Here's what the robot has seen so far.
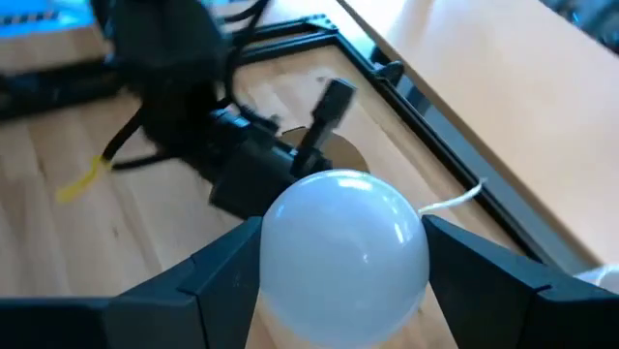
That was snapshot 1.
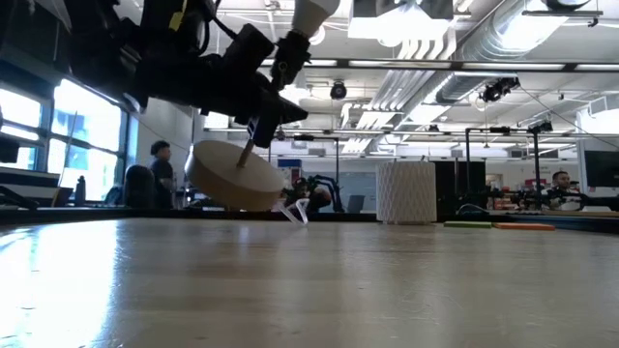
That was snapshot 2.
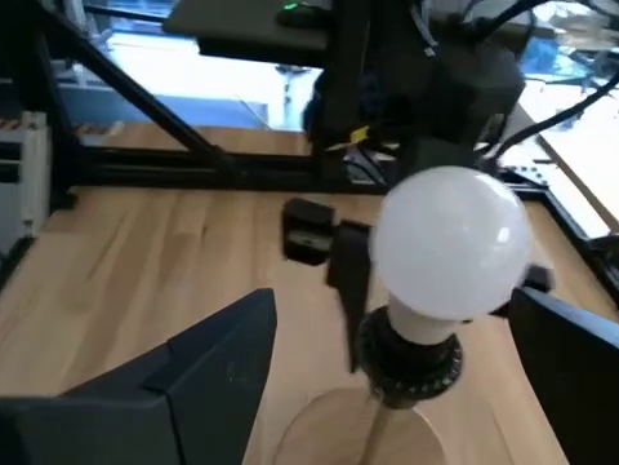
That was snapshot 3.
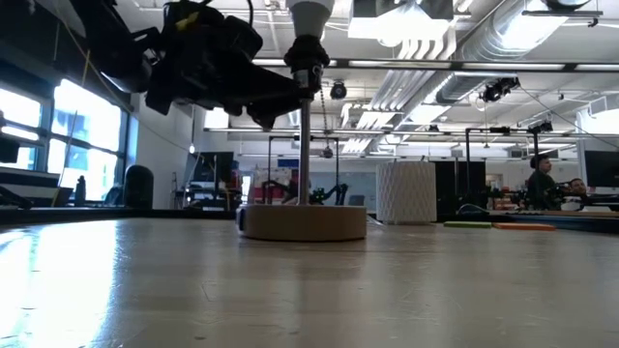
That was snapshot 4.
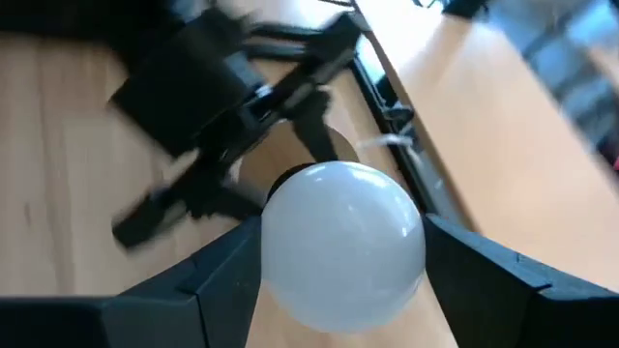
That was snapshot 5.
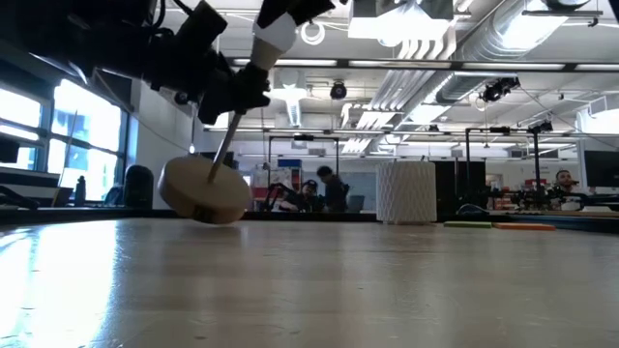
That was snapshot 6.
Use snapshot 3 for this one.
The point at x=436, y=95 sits 26.4 cm from the camera.
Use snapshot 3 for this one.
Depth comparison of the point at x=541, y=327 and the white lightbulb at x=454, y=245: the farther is the white lightbulb at x=454, y=245.
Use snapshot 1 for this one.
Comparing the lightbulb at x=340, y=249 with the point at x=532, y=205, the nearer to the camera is the lightbulb at x=340, y=249.
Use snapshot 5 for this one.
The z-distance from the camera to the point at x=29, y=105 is 34.1 cm.
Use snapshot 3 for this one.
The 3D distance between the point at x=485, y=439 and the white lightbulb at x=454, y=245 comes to 31.2 cm.
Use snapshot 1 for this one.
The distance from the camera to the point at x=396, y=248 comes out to 9.3 cm.
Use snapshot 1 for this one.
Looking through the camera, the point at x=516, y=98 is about 70.8 cm away.
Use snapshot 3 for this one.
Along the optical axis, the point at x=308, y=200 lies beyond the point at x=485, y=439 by 26.7 cm.
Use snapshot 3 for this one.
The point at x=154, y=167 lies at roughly 65.3 cm from the camera.
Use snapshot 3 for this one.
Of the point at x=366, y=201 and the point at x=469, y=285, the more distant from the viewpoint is the point at x=366, y=201.
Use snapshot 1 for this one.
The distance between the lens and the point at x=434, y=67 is 71.2 cm.
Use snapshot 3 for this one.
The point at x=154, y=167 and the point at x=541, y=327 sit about 64.3 cm from each other.
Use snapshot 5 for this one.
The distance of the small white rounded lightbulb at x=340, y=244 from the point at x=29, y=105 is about 41.7 cm.
